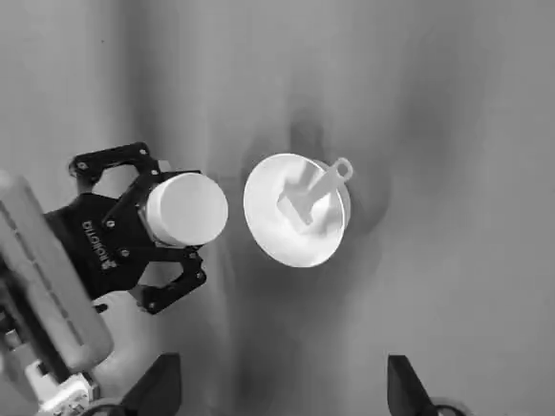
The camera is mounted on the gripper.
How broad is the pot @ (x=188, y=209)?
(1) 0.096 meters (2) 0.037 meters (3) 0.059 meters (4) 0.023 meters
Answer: (3) 0.059 meters
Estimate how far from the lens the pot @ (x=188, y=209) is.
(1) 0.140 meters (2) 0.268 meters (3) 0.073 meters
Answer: (2) 0.268 meters
